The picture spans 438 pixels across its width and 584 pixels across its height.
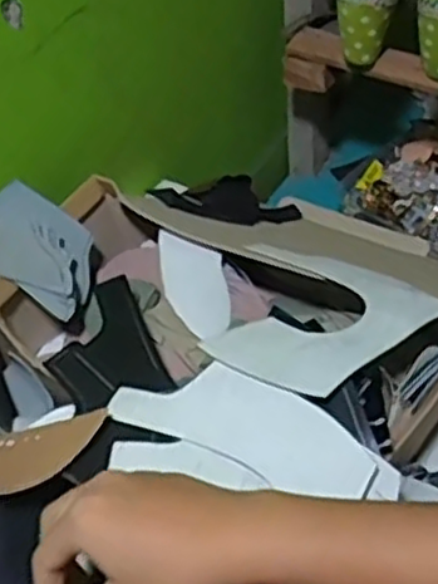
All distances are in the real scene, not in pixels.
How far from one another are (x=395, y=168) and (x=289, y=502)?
65.2 centimetres

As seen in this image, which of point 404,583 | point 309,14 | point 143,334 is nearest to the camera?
point 404,583

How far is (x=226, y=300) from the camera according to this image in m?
0.68

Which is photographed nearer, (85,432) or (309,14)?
(85,432)

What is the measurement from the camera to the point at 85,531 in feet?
1.36

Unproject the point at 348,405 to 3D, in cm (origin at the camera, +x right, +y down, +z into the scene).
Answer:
(8.3, 7.2, 53.8)

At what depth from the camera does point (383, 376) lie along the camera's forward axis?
1.840 feet

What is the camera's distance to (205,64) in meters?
0.91

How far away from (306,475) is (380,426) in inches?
2.34

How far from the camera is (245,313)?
0.68 metres

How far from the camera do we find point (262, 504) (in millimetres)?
414

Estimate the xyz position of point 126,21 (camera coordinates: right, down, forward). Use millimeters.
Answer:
(-86, -249, 760)

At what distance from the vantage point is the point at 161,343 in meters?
0.67

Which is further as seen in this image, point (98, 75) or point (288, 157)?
point (288, 157)

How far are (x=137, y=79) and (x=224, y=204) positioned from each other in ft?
0.48

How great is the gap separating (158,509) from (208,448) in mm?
122

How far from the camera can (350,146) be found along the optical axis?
1.14 meters

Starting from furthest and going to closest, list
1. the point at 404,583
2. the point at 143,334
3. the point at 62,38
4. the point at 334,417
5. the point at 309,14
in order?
the point at 309,14, the point at 62,38, the point at 143,334, the point at 334,417, the point at 404,583

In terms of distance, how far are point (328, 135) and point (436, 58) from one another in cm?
37.9

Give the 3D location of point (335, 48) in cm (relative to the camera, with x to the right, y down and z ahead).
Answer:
(12.3, -25.7, 85.6)

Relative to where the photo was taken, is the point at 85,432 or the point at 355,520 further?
the point at 85,432

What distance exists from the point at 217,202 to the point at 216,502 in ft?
1.40

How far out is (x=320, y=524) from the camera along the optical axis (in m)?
0.40
